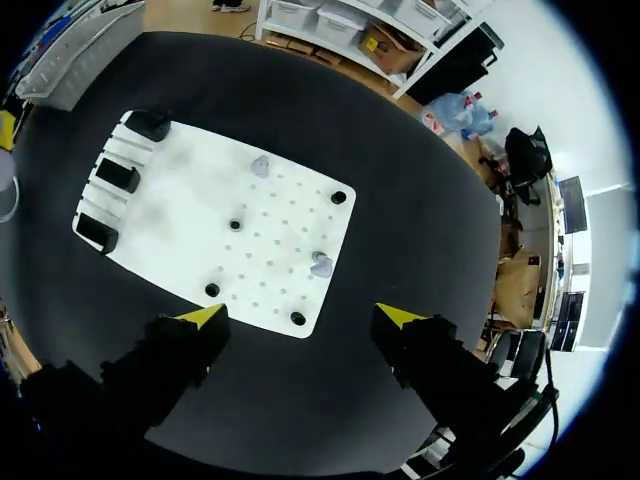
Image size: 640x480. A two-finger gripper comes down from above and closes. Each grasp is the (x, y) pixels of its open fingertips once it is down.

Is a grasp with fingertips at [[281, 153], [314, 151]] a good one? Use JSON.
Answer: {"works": false, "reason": "misses"}

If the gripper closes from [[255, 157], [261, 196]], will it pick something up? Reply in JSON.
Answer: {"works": true}

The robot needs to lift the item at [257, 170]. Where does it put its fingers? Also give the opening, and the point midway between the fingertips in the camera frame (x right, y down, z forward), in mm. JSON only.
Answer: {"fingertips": [[239, 174], [279, 177]], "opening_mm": 37, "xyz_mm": [-44, -51, 182]}

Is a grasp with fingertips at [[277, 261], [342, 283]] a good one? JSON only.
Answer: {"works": true}

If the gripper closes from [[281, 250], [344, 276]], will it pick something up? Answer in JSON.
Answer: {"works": true}

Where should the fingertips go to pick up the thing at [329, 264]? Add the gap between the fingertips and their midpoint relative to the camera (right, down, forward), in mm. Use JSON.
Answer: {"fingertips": [[295, 251], [335, 275]], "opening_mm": 43, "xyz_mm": [7, 27, 186]}

